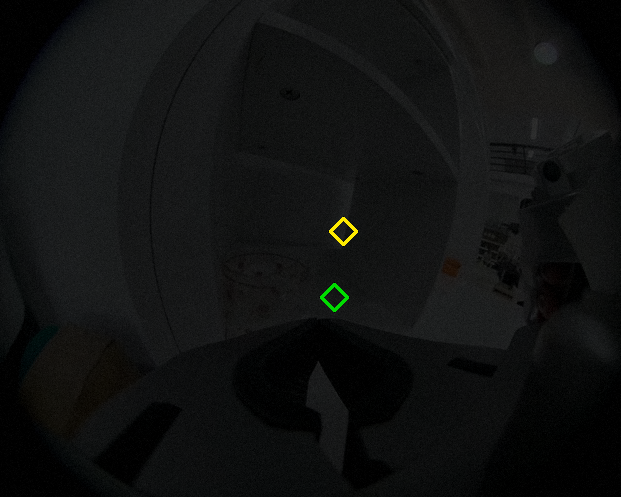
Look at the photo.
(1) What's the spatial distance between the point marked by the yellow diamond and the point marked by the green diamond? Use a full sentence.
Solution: Measured point to point, the point marked by the yellow diamond and the point marked by the green diamond are 187 mm apart.
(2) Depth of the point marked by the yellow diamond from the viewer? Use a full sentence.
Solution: From where the picture was taken, the point marked by the yellow diamond is about 385 mm away.
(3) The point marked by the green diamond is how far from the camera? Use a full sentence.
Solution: Relative to the camera, the point marked by the green diamond sits at a depth of 264 mm.
